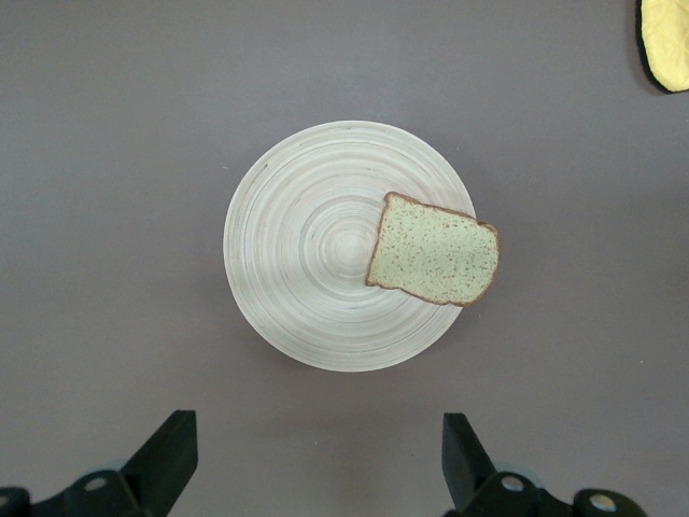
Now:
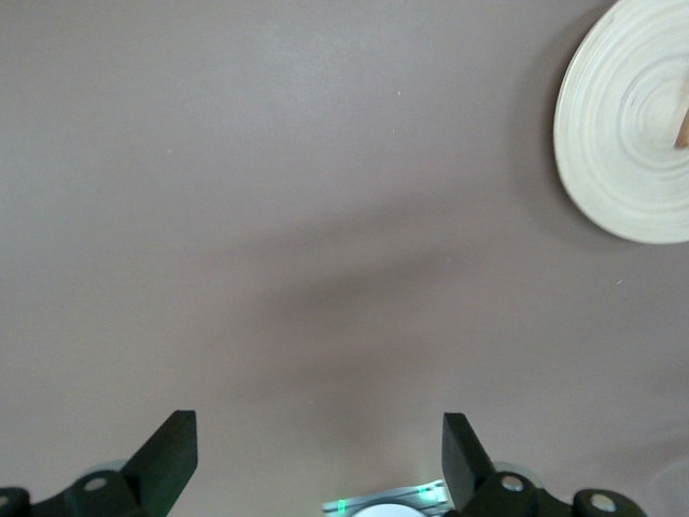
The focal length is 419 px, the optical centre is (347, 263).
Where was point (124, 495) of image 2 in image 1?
on the gripper
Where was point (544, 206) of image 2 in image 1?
[578, 274]
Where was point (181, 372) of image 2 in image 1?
[188, 391]
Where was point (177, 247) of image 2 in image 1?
[211, 261]
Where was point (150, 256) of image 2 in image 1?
[182, 266]
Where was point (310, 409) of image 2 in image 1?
[315, 449]
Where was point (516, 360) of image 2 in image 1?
[531, 424]
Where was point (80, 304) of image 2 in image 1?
[97, 304]
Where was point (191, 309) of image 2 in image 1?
[212, 327]
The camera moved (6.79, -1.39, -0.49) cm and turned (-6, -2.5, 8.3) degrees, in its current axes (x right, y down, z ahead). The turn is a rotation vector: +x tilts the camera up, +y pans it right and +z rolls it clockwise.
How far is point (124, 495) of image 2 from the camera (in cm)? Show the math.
Same point in image 1: it moves with the camera, so can't triangulate
Depth by eye ≈ 9.9 cm
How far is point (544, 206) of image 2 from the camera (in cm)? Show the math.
Same point in image 1: (578, 274)
Lens distortion: small
With the camera's turn undone = (578, 274) rotated by (6, 2.5, -8.3) degrees = (600, 194)
Disparity in x = 600 - 544 = 56 px
Pixels from centre = 600 - 347 = 253 px
Depth = (focal length * move right - pixels from centre * move ahead) / disparity = (419 * 6.79 - 253 * (-0.49)) / 56 = (2845.01 - (-123.97)) / 56 = 2968.98 / 56 = 53.0 cm
